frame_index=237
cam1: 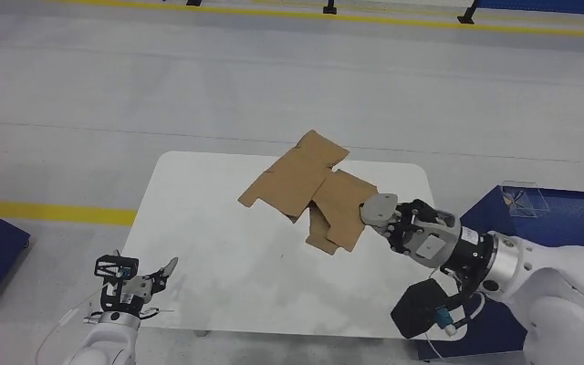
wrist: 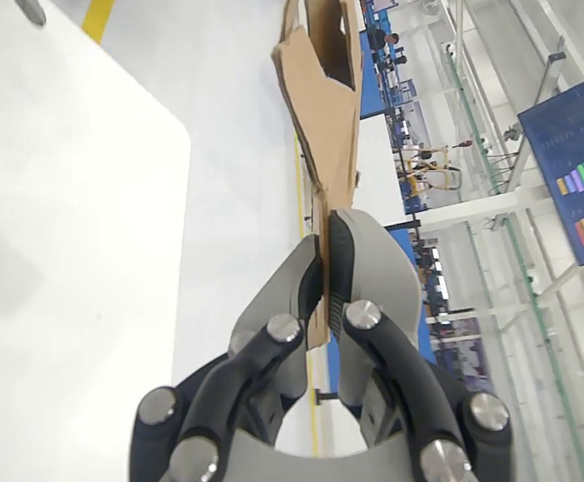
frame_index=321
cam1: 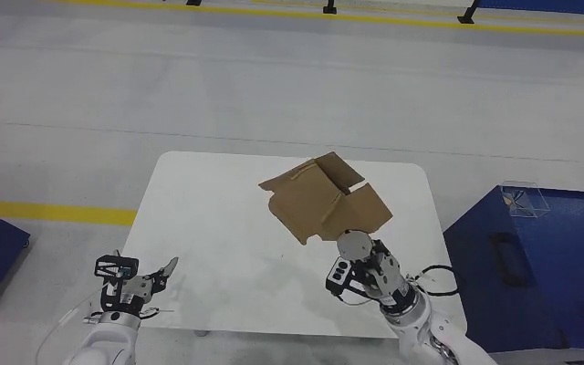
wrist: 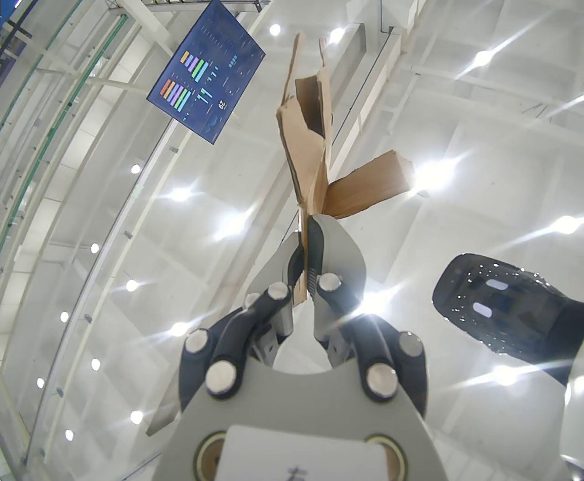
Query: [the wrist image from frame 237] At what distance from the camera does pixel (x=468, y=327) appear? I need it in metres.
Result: around 5.32 m
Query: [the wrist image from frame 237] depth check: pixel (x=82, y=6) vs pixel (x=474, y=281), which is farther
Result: pixel (x=474, y=281)
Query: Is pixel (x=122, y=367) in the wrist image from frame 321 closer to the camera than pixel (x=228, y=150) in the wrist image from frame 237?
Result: no
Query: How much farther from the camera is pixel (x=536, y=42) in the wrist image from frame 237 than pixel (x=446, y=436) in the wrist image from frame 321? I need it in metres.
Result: 1.38 m
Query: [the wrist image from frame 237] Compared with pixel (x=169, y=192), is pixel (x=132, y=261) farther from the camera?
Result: no
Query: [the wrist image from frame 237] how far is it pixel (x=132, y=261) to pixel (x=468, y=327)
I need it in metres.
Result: around 5.78 m
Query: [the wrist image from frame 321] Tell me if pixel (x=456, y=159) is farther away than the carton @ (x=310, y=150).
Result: yes
